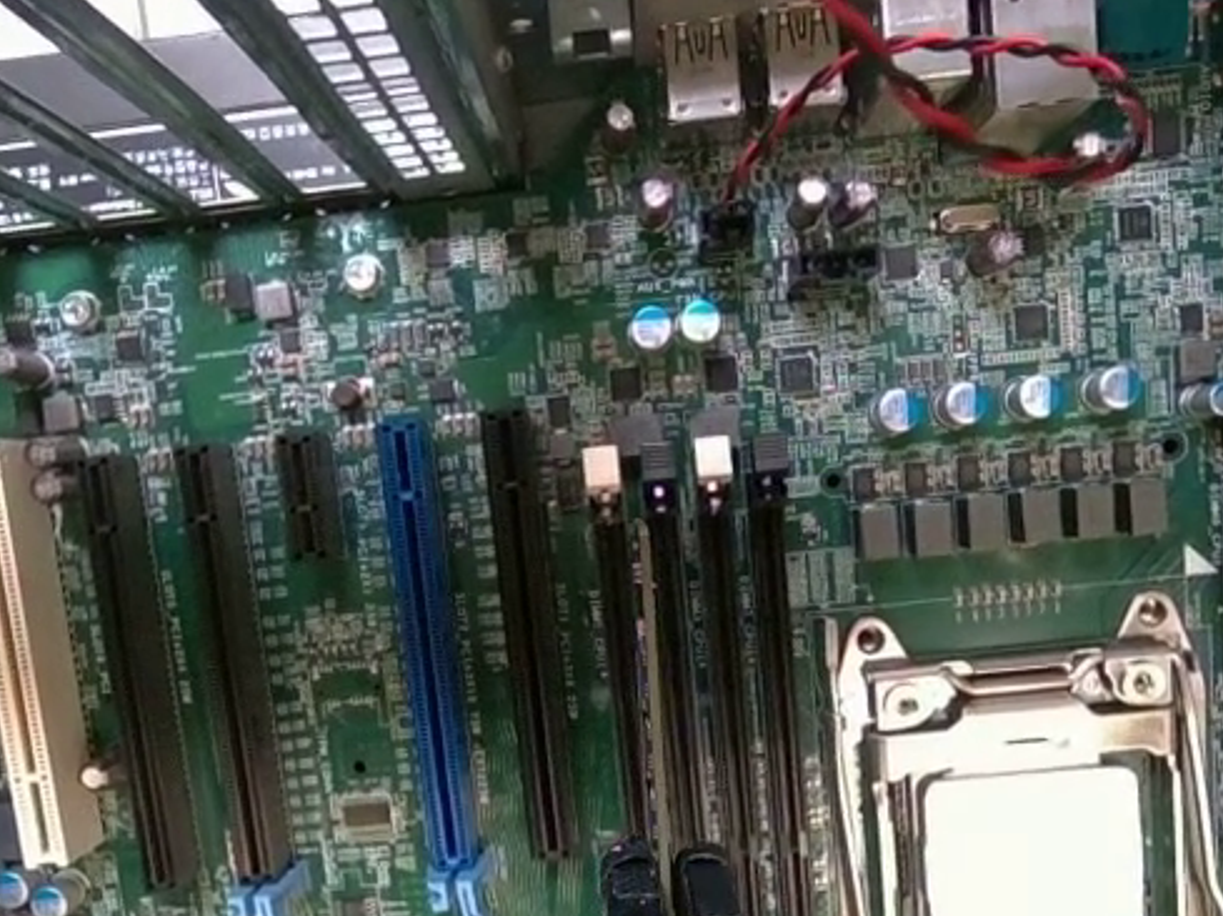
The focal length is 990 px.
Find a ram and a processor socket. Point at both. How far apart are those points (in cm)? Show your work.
Ram: at (656, 717), depth ≈ 19.8 cm
Processor socket: at (1029, 842), depth ≈ 19.4 cm
Offset in the image plane ≈ 7.8 cm
Depth offset = 19.8 - 19.4 = 0.4 cm
Total distance = sqrt(offset in the image plane^2 + depth offset^2) = sqrt(7.8^2 + 0.4^2) = 7.8 cm
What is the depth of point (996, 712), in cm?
19.3
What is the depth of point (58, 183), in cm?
16.7
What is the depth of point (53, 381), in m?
0.199
